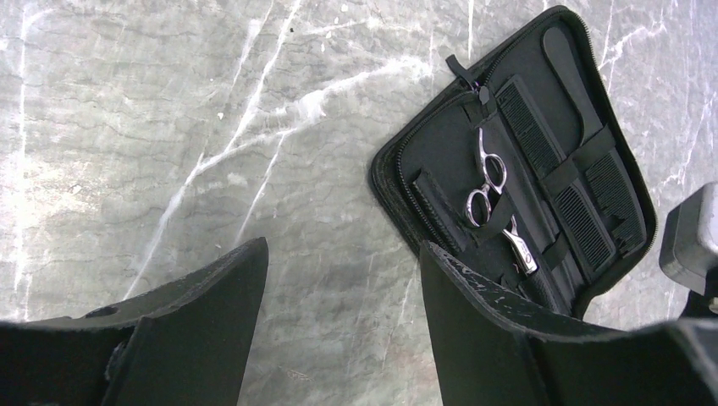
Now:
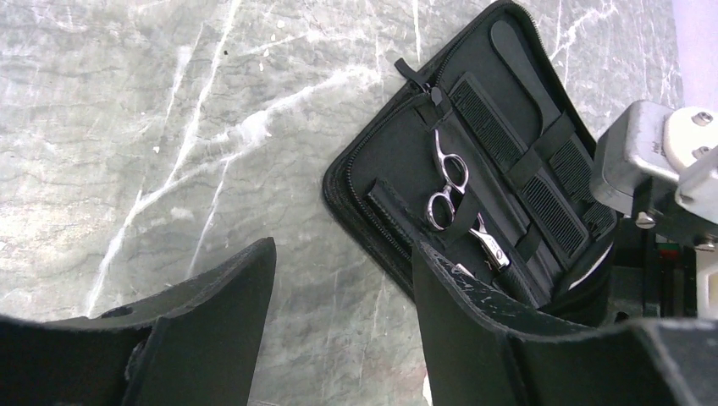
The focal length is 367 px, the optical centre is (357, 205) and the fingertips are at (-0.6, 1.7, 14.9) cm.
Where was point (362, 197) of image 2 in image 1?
[407, 184]
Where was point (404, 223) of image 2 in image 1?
[443, 216]
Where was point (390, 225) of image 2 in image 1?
[431, 215]
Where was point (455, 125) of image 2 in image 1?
[498, 126]
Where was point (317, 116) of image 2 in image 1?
[369, 101]
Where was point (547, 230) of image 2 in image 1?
[575, 241]
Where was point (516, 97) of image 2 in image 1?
[561, 105]
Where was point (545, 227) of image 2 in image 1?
[574, 238]
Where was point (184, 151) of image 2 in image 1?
[245, 120]
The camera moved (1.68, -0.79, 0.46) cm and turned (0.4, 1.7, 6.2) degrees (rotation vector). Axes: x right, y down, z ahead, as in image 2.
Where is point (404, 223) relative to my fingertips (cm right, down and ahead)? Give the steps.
Match in image 1: (443, 216)
Lens distortion: small
Corrected for the turn = (443, 216) rotated by (-0.4, -1.7, -6.2) degrees = (432, 210)
Disparity in x = 432 - 404 = 28 px
Pixels from centre = 432 - 357 = 75 px
Depth = (focal length × move right - pixels from centre × move ahead) / disparity = (367 × 1.68 - 75 × 0.46) / 28 = (616.56 - 34.5) / 28 = 582.06 / 28 = 20.8 cm
Right of the camera = (x - centre x) × depth / focal length = (404 - 357) × 20.8 / 367 = 2.7 cm
Down from the camera = (y - centre y) × depth / focal length = (223 - 205) × 20.8 / 367 = 1.0 cm
From the fingertips = (right, down, depth) - fingertips = (2.7, 1.0, 20.8) - (-0.6, 1.7, 14.9) = (3.3, -0.7, 5.9) cm
Would the fingertips close on that exact spot? no
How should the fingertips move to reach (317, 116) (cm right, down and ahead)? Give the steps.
Match in image 1: (369, 101)
Lens distortion: small
Corrected for the turn = (369, 101) rotated by (-0.4, -1.7, -6.2) degrees = (347, 104)
Disparity in x = 347 - 317 = 30 px
Pixels from centre = 347 - 357 = -10 px
Depth = (focal length × move right - pixels from centre × move ahead) / disparity = (367 × 1.68 - (-10) × 0.46) / 30 = (616.56 - (-4.6)) / 30 = 621.16 / 30 = 20.7 cm
Right of the camera = (x - centre x) × depth / focal length = (317 - 357) × 20.7 / 367 = -2.3 cm
Down from the camera = (y - centre y) × depth / focal length = (116 - 205) × 20.7 / 367 = -5.0 cm
From the fingertips = (right, down, depth) - fingertips = (-2.3, -5.0, 20.7) - (-0.6, 1.7, 14.9) = (-1.7, -6.7, 5.8) cm
Would the fingertips close on that exact spot? no
